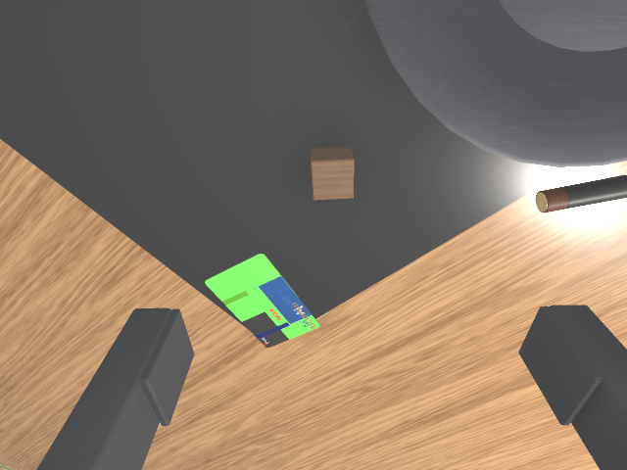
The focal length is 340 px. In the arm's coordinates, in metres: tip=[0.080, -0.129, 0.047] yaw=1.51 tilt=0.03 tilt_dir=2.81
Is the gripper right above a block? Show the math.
Block: pixel (332, 172)
Where the gripper would land: (335, 180)
Error right in the image: about -0.001 m
Error up in the image: about 0.004 m
Image right, in the arm's axes = (cos(yaw), sin(yaw)) = (cos(1.51), sin(1.51)) = (0.061, 0.998)
Image up, in the arm's axes = (-sin(yaw), cos(yaw)) = (-0.998, 0.061)
Move = error right * image right + error up * image up = -0.001 * (0.061, 0.998) + 0.004 * (-0.998, 0.061) = (-0.004, -0.001) m
Goal = tip + move = (0.080, -0.129) + (-0.004, -0.001) = (0.076, -0.130) m
Distance to move = sqrt((-0.004)^2 + (-0.001)^2) = 0.004 m
Lined up (within 0.02 m)? 0.004 < 0.02, so yes
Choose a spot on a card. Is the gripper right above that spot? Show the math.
Card: pixel (263, 301)
Where the gripper would land: (335, 180)
Error right in the image: about -0.053 m
Error up in the image: about -0.110 m
Image right, in the arm's axes = (cos(yaw), sin(yaw)) = (cos(1.51), sin(1.51)) = (0.061, 0.998)
Image up, in the arm's axes = (-sin(yaw), cos(yaw)) = (-0.998, 0.061)
Move = error right * image right + error up * image up = -0.053 * (0.061, 0.998) + (-0.110) * (-0.998, 0.061) = (0.107, -0.060) m
Goal = tip + move = (0.080, -0.129) + (0.107, -0.060) = (0.187, -0.189) m
Distance to move = sqrt(0.107^2 + (-0.060)^2) = 0.123 m
Lined up (within 0.02 m)? 0.123 >= 0.02, so no
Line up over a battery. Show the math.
Battery: pixel (582, 194)
Where the gripper would land: (335, 180)
Error right in the image: about 0.151 m
Error up in the image: about -0.017 m
Image right, in the arm's axes = (cos(yaw), sin(yaw)) = (cos(1.51), sin(1.51)) = (0.061, 0.998)
Image up, in the arm's axes = (-sin(yaw), cos(yaw)) = (-0.998, 0.061)
Move = error right * image right + error up * image up = 0.151 * (0.061, 0.998) + (-0.017) * (-0.998, 0.061) = (0.026, 0.150) m
Goal = tip + move = (0.080, -0.129) + (0.026, 0.150) = (0.106, 0.021) m
Distance to move = sqrt(0.026^2 + 0.150^2) = 0.152 m
Lined up before moving (within 0.02 m)? 0.152 >= 0.02, so no
